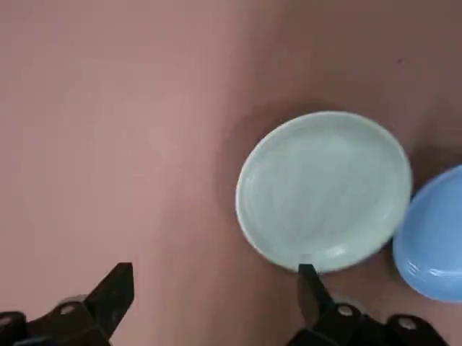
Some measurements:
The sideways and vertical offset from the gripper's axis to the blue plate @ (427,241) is 10.2 in right and 2.3 in down.
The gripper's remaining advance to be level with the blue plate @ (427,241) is 8.0 in.
